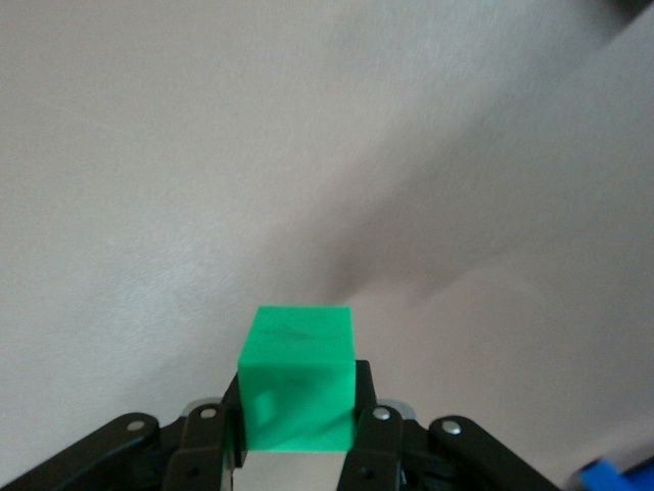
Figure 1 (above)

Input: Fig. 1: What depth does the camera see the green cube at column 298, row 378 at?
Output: ~11.4 centimeters.
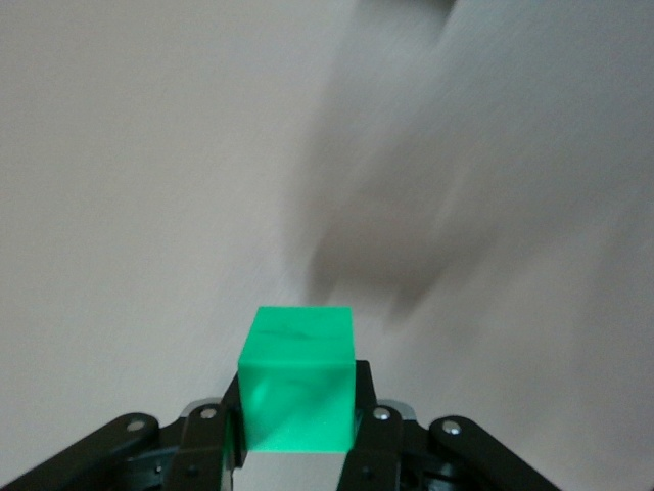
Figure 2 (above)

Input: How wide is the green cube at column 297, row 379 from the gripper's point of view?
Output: ~3.4 centimeters.
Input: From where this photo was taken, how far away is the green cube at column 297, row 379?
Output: ~11.4 centimeters.
